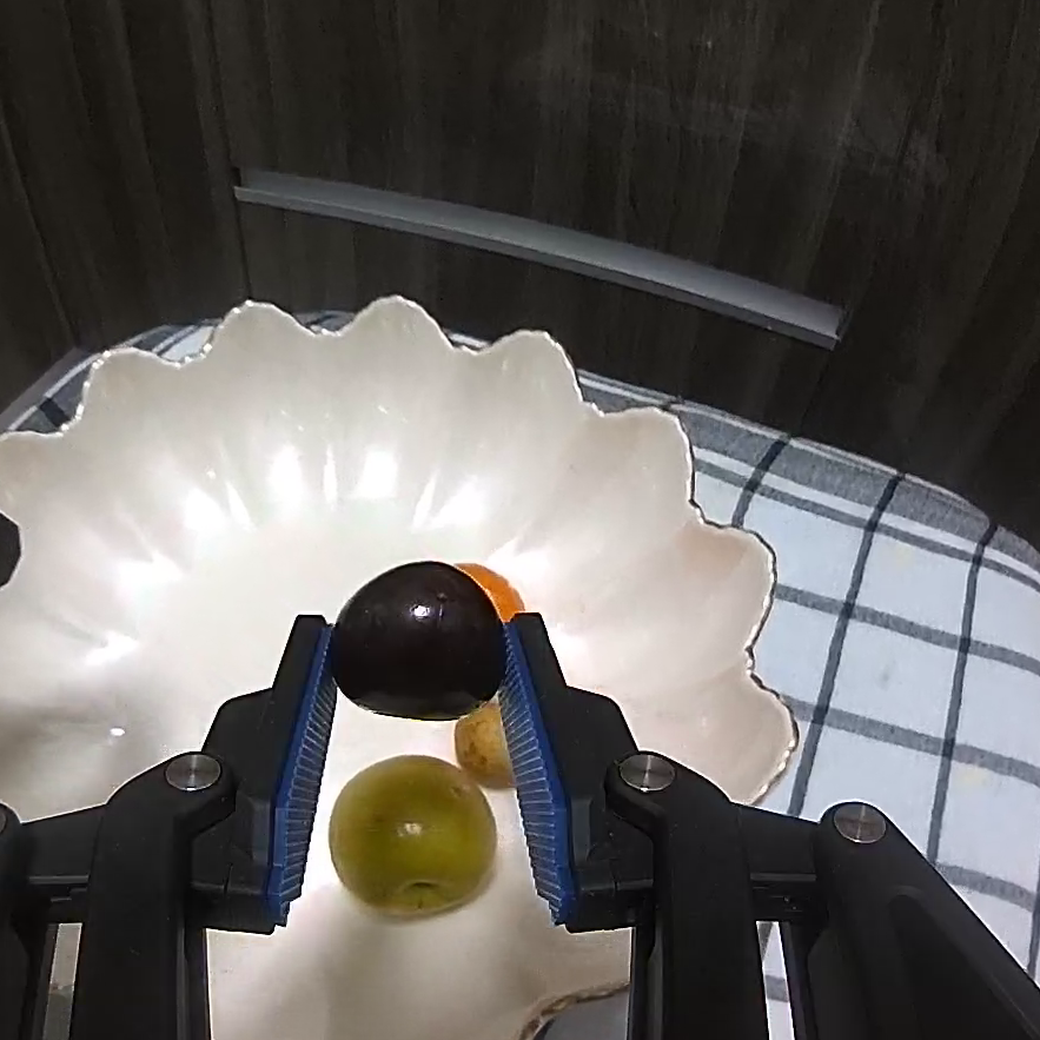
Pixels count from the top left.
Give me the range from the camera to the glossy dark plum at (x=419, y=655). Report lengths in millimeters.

105

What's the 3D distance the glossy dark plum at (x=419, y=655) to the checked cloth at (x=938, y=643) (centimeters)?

27.0

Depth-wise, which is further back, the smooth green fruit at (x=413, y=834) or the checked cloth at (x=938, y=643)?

checked cloth

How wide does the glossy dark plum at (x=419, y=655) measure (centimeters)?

2.7

